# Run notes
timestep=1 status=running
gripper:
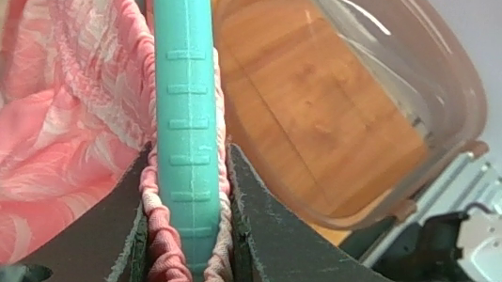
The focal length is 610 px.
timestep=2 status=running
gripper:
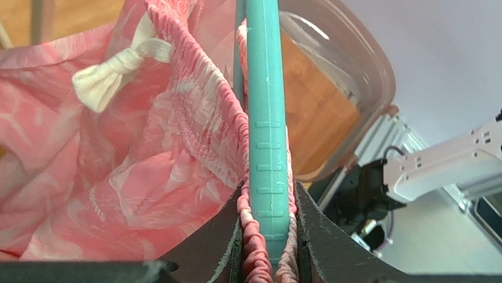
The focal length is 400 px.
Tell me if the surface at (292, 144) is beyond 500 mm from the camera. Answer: Yes
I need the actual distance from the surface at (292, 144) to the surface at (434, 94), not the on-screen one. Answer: Roughly 336 mm
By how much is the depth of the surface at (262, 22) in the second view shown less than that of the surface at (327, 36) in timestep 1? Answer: 811 mm
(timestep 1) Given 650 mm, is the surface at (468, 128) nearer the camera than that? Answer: No
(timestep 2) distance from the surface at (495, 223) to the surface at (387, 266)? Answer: Roughly 1069 mm
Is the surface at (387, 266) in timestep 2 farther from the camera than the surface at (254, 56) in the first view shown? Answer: No
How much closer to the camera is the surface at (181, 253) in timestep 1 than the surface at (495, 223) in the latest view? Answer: 853 mm
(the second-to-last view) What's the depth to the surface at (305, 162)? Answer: Roughly 817 mm
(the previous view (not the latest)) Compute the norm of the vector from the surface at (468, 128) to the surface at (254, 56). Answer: Roughly 310 mm
